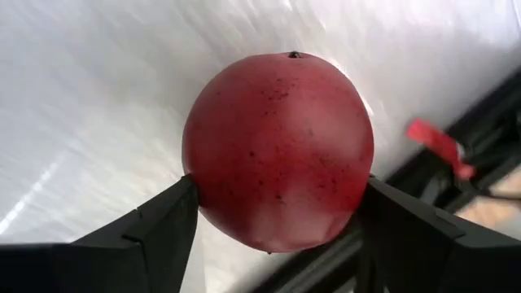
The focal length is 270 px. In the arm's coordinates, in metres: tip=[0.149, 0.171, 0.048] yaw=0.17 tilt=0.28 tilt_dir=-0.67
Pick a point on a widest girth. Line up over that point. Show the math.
Widest girth: at (207, 191)
Spot straight below the gripper: (285, 191)
Offset right in the image ~ -0.031 m
Offset up in the image ~ 0.011 m
Image right, in the arm's axes = (cos(yaw), sin(yaw)) = (cos(0.17), sin(0.17)) = (0.986, 0.169)
Image up, in the arm's axes = (-sin(yaw), cos(yaw)) = (-0.169, 0.986)
Move = offset right * image right + offset up * image up = -0.031 * (0.986, 0.169) + 0.011 * (-0.169, 0.986) = (-0.032, 0.006) m
Goal = tip + move = (0.149, 0.171) + (-0.032, 0.006) = (0.117, 0.177) m
Length of the move = sqrt((-0.032)**2 + 0.006**2) = 0.033 m
Lined up before moving (within 0.02 m)? 0.033 >= 0.02, so no
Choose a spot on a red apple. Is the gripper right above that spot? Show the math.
Red apple: at (277, 146)
Spot straight below the gripper: (285, 191)
Offset right in the image ~ -0.008 m
Offset up in the image ~ 0.031 m
Image right, in the arm's axes = (cos(yaw), sin(yaw)) = (cos(0.17), sin(0.17)) = (0.986, 0.169)
Image up, in the arm's axes = (-sin(yaw), cos(yaw)) = (-0.169, 0.986)
Move = offset right * image right + offset up * image up = -0.008 * (0.986, 0.169) + 0.031 * (-0.169, 0.986) = (-0.013, 0.029) m
Goal = tip + move = (0.149, 0.171) + (-0.013, 0.029) = (0.136, 0.200) m
Length of the move = sqrt((-0.013)**2 + 0.029**2) = 0.032 m
Lined up (within 0.02 m)? 0.032 >= 0.02, so no
